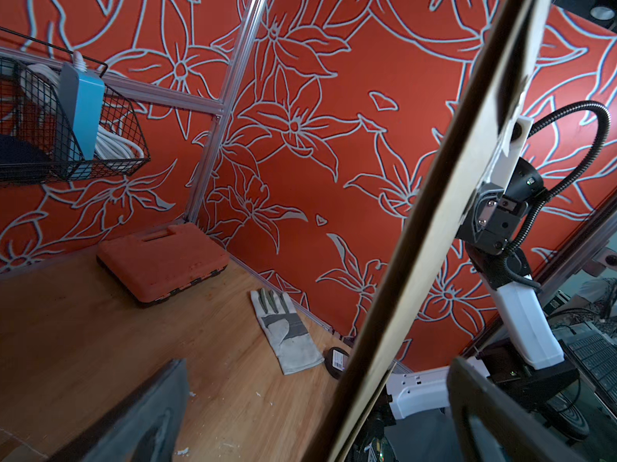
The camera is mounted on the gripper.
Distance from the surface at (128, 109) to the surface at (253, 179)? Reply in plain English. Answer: In the real scene, the surface at (253, 179) and the surface at (128, 109) are separated by 37.9 centimetres, point to point.
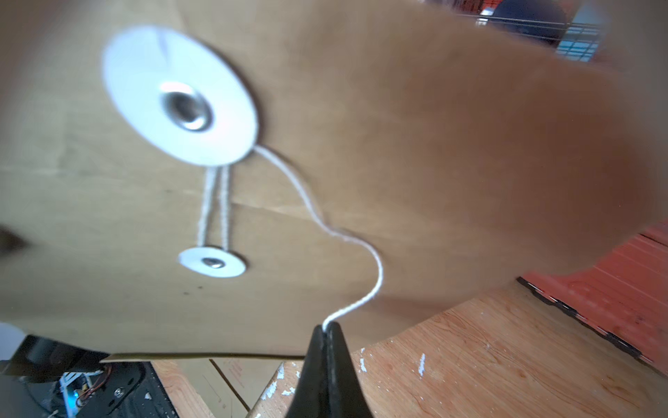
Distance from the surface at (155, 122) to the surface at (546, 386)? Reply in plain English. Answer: In the real scene, the surface at (546, 386) and the surface at (155, 122) are separated by 50.7 centimetres, point to point.
